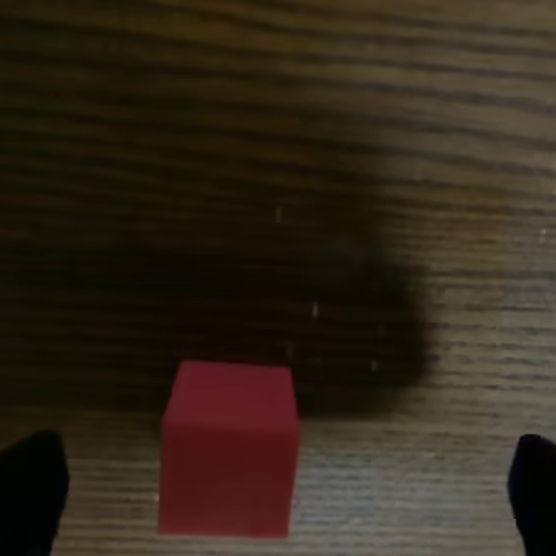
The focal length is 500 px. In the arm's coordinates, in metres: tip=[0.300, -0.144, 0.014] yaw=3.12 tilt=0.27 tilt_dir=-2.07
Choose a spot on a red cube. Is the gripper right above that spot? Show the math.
Red cube: pixel (229, 417)
Spot straight below the gripper: (283, 464)
Offset right in the picture ~ -0.010 m
Offset up in the picture ~ 0.010 m
Picture right, in the arm's axes = (cos(yaw), sin(yaw)) = (cos(3.12), sin(3.12)) = (-1.000, 0.022)
Picture up, in the arm's axes = (-sin(yaw), cos(yaw)) = (-0.022, -1.000)
Move = offset right * picture right + offset up * picture up = -0.010 * (-1.000, 0.022) + 0.010 * (-0.022, -1.000) = (0.010, -0.010) m
New position = tip + move = (0.300, -0.144) + (0.010, -0.010) = (0.310, -0.154) m
Distance to move = sqrt(0.010**2 + (-0.010)**2) = 0.014 m
Lined up (within 0.02 m)? 0.014 < 0.02, so yes
